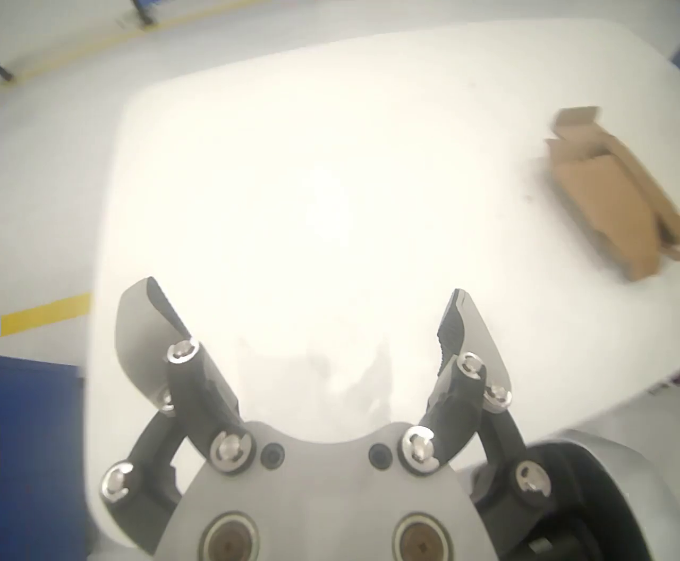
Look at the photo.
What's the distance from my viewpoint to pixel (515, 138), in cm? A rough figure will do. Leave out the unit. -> 31
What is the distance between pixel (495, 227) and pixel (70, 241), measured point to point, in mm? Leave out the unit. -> 1734
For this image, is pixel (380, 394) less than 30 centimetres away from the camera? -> yep
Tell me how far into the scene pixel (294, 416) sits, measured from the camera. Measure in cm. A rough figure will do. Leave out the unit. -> 20
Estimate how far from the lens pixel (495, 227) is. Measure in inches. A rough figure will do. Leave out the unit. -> 10
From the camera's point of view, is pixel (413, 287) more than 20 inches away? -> nope
